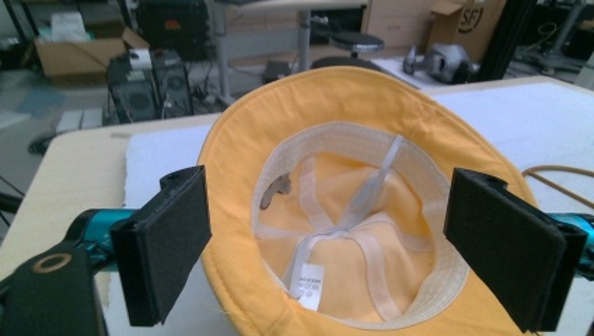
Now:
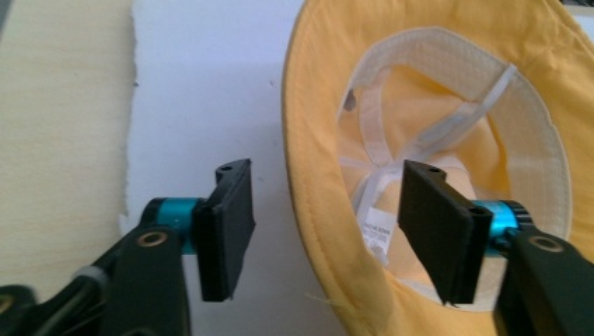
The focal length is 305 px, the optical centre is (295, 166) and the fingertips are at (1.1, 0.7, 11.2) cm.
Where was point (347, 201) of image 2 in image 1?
[255, 249]
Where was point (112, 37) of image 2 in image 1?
[111, 175]
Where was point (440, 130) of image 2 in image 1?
[363, 194]
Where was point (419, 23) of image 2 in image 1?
[317, 121]
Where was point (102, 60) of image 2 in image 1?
[102, 193]
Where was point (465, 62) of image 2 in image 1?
[366, 140]
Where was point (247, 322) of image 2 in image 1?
out of view
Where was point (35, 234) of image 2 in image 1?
out of view
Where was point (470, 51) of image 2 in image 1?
[366, 132]
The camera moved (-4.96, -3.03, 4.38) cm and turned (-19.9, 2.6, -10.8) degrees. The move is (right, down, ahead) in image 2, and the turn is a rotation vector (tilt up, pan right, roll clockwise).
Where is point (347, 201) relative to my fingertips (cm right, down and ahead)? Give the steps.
In image 1: (255, 249)
Lens distortion: small
Without the rotation = (255, 249) rotated by (19.9, -2.6, 10.8) degrees = (237, 132)
Disparity in x = 237 − 347 = -110 px
Pixels from centre = 237 − 295 = -58 px
Depth = (focal length × move right − pixels from centre × move ahead) ÷ disparity = (305 × (-4.96) − (-58) × 4.38) ÷ (-110) = (-1512.8 − (-254.04)) ÷ (-110) = -1258.76 ÷ (-110) = 11.4 cm
Right of the camera = (x − centre x) × depth ÷ focal length = (347 − 295) × 11.4 ÷ 305 = 1.9 cm
Down from the camera = (y − centre y) × depth ÷ focal length = (201 − 166) × 11.4 ÷ 305 = 1.3 cm
Offset = (right, down, depth) − fingertips = (1.9, 1.3, 11.4) − (1.1, 0.7, 11.2) = (0.8, 0.6, 0.2) cm
If I closed now, would that point be between the fingertips? yes
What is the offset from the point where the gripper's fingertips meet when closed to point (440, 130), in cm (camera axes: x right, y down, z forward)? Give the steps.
In image 1: (363, 194)
Lens distortion: small
Without the rotation = (363, 194) rotated by (19.9, -2.6, 10.8) degrees = (354, 98)
Disparity in x = 354 − 440 = -86 px
Pixels from centre = 354 − 295 = 59 px
Depth = (focal length × move right − pixels from centre × move ahead) ÷ disparity = (305 × (-4.96) − 59 × 4.38) ÷ (-86) = (-1512.8 − 258.42) ÷ (-86) = -1771.22 ÷ (-86) = 20.6 cm
Right of the camera = (x − centre x) × depth ÷ focal length = (440 − 295) × 20.6 ÷ 305 = 9.8 cm
Down from the camera = (y − centre y) × depth ÷ focal length = (130 − 166) × 20.6 ÷ 305 = -2.4 cm
Offset = (right, down, depth) − fingertips = (9.8, -2.4, 20.6) − (1.1, 0.7, 11.2) = (8.7, -3.1, 9.4) cm
If I closed now, would that point be between the fingertips? no
